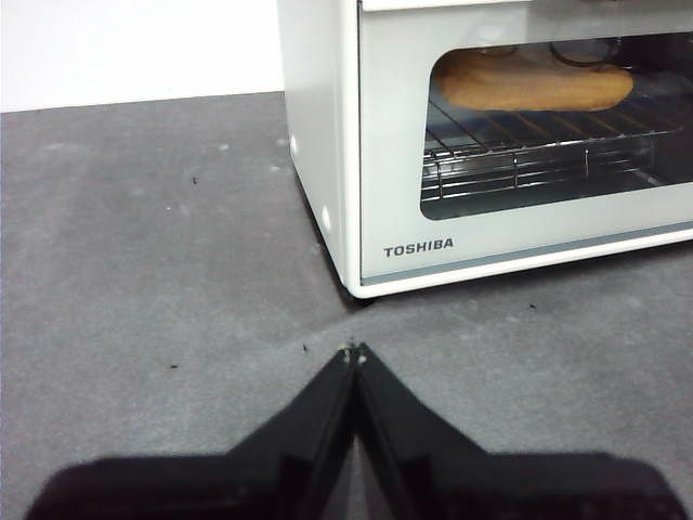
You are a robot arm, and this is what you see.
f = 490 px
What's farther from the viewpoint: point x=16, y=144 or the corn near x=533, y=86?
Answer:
Point x=16, y=144.
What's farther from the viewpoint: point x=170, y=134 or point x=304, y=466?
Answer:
Point x=170, y=134.
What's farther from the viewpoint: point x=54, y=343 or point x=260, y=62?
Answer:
Point x=260, y=62.
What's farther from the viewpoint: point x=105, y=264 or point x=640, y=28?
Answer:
Point x=105, y=264.
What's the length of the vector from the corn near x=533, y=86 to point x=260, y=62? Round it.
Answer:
Around 45 centimetres.
